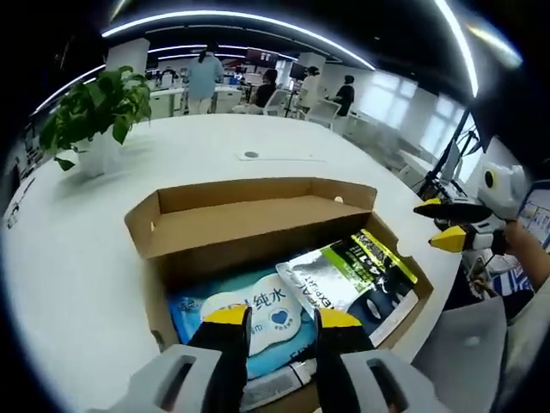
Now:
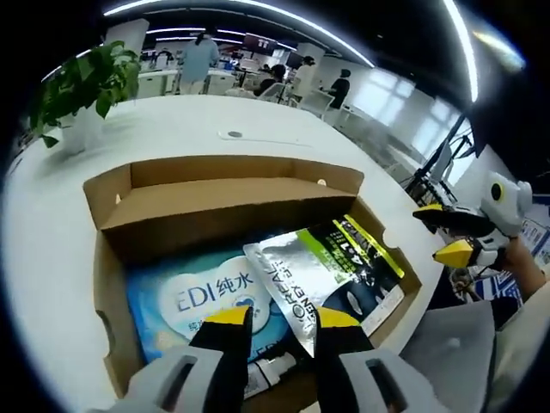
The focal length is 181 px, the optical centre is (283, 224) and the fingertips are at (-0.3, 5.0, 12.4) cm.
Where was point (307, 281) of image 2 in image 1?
[332, 292]
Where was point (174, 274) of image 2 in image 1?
[213, 293]
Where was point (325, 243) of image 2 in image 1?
[345, 257]
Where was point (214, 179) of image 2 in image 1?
[238, 202]
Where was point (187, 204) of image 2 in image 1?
[220, 230]
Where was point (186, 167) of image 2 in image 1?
[211, 192]
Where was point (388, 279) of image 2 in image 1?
[403, 285]
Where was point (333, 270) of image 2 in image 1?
[354, 281]
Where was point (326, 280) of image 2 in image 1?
[348, 291]
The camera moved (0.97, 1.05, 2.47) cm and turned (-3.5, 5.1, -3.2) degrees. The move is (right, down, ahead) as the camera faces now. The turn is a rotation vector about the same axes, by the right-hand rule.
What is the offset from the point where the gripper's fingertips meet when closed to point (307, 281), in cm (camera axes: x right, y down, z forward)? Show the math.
In image 1: (332, 292)
Lens distortion: small
Corrected for the turn = (332, 292) rotated by (3.5, -5.1, 3.2) degrees = (311, 281)
Disparity in x = 311 - 307 = 4 px, too small to triangulate
Estimated depth ≈ 15.3 cm
Right of the camera ≈ 2.1 cm
Down from the camera ≈ 5.0 cm
From the fingertips = (right, down, depth) - fingertips = (2.1, 5.0, 15.3) - (-0.3, 5.0, 12.4) = (2.4, 0.0, 2.9) cm
Would closing now pinch that exact spot? no
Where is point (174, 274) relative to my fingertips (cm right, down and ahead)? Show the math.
In image 1: (213, 293)
Lens distortion: too large to triangulate
Estimated depth ≈ 13.9 cm
Right of the camera ≈ -10.0 cm
Down from the camera ≈ 4.5 cm
From the fingertips = (right, down, depth) - fingertips = (-10.0, 4.5, 13.9) - (-0.3, 5.0, 12.4) = (-9.7, -0.5, 1.5) cm
Would closing now pinch that exact spot? no
